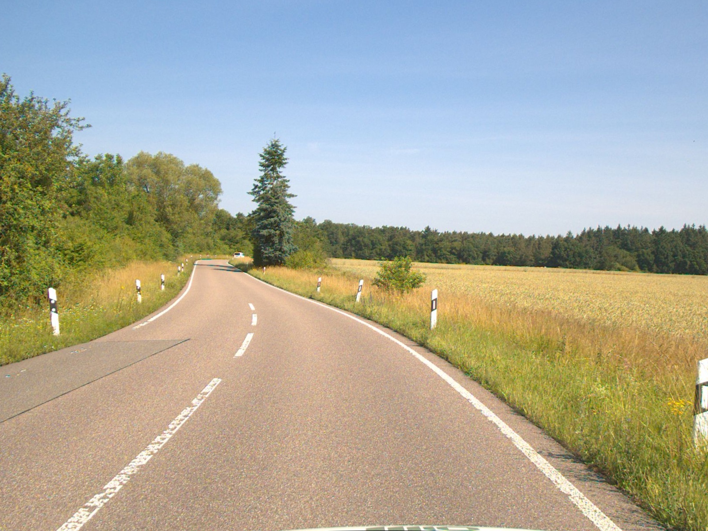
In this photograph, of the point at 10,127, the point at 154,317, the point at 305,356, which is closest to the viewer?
the point at 305,356

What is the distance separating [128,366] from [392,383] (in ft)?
14.4

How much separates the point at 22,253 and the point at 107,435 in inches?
533

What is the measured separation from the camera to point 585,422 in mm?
5687

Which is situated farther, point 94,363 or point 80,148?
point 80,148

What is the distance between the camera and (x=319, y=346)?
13.3m

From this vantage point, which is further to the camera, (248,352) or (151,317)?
(151,317)

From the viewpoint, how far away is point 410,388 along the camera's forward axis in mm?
8797

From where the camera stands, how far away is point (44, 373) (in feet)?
34.9

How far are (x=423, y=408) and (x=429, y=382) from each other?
1.42 metres

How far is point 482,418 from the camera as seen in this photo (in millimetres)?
7159

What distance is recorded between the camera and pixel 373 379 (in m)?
9.55

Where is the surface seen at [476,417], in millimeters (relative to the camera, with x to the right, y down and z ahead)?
(1225, 1452, 7105)

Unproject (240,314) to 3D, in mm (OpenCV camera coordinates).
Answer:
(-3408, 1412, 21716)

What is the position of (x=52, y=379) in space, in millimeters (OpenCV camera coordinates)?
(-4194, 1504, 10149)

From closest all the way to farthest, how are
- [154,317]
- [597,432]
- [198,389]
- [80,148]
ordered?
[597,432] < [198,389] < [154,317] < [80,148]

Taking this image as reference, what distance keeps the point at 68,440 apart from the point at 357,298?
65.1 feet

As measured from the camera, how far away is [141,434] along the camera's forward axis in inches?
261

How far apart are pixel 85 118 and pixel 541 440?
17.7 m

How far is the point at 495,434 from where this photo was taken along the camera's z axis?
6.41 meters

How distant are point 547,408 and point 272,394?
3.22 metres

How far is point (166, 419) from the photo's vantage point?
7.23m

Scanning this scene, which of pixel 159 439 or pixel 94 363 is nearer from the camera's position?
pixel 159 439
